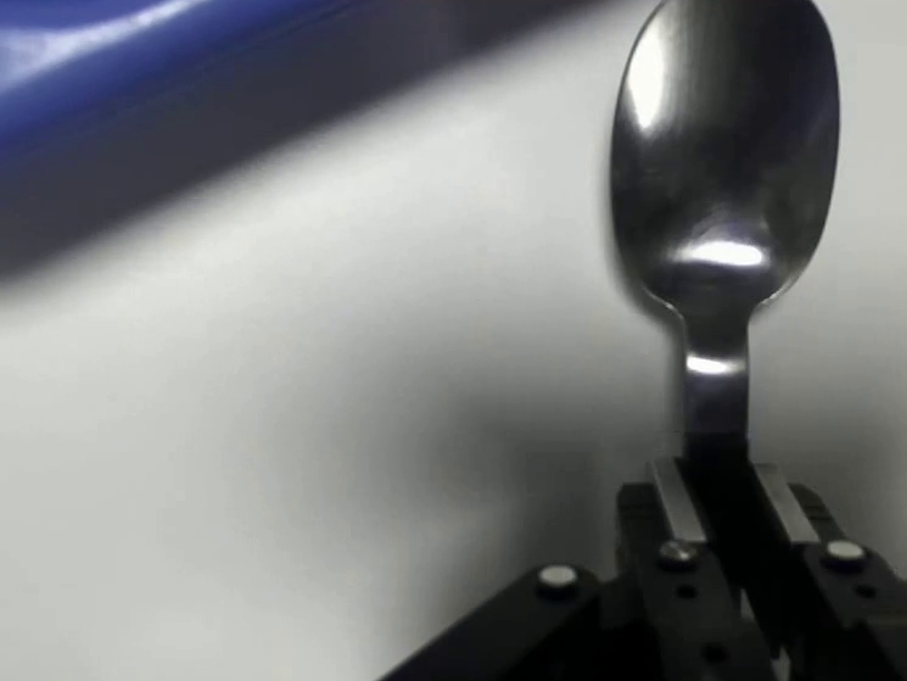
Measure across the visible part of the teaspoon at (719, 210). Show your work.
Real size ≈ 4.2 cm
Endpoints: (611, 202), (825, 218)
Apparent size = √((825 − 611)² + (218 − 202)²) = 215 px
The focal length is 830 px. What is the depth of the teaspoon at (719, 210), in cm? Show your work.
Distance = focal length × real size / apparent size = 830 × 4.2 / 215 = 16.2 cm
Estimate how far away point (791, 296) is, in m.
0.180
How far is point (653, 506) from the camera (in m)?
0.145
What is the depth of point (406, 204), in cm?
16.0
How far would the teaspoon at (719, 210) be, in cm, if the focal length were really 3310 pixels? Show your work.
Distance = focal length × real size / apparent size = 3310 × 4.2 / 215 = 64.7 cm
